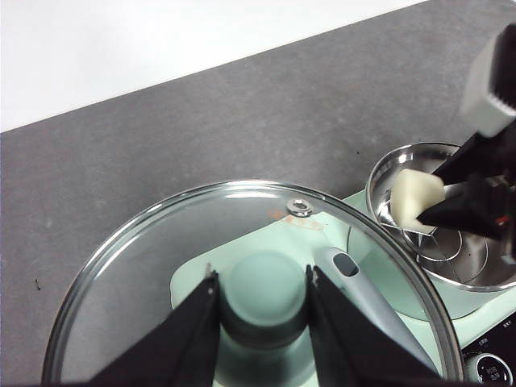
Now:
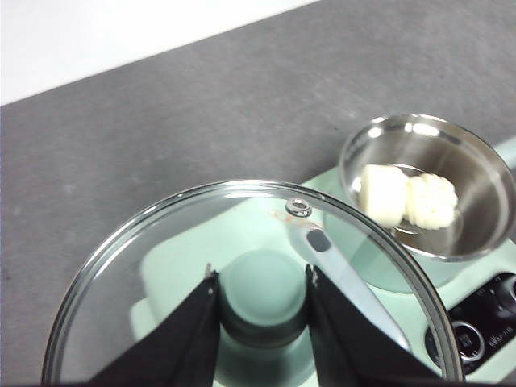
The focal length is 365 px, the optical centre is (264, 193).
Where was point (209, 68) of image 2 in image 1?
[234, 91]
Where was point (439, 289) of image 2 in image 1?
[464, 316]
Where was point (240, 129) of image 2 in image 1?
[264, 150]
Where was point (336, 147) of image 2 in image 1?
[358, 171]
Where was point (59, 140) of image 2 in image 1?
[91, 156]
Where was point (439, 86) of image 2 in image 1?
[459, 113]
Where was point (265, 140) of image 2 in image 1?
[288, 162]
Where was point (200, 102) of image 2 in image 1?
[226, 123]
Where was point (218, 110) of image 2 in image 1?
[243, 132]
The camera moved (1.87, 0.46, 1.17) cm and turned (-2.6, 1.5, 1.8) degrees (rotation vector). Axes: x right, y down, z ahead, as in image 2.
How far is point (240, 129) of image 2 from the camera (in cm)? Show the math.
Match in image 1: (264, 150)
Lens distortion: small
Corrected for the turn = (264, 150) rotated by (2.6, -1.5, -1.8) degrees = (253, 133)
Shift in x = 253 - 240 = 13 px
Pixels from centre = 253 - 264 = -11 px
Depth = (focal length * move right - pixels from centre * move ahead) / shift = (365 * 1.87 - (-11) * 1.17) / 13 = (682.55 - (-12.87)) / 13 = 695.42 / 13 = 53.5 cm
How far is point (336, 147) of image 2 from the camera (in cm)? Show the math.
Match in image 1: (358, 171)
Lens distortion: small
Corrected for the turn = (358, 171) rotated by (2.6, -1.5, -1.8) degrees = (347, 152)
Shift in x = 347 - 336 = 11 px
Pixels from centre = 347 - 264 = 83 px
Depth = (focal length * move right - pixels from centre * move ahead) / shift = (365 * 1.87 - 83 * 1.17) / 11 = (682.55 - 97.11) / 11 = 585.44 / 11 = 53.2 cm
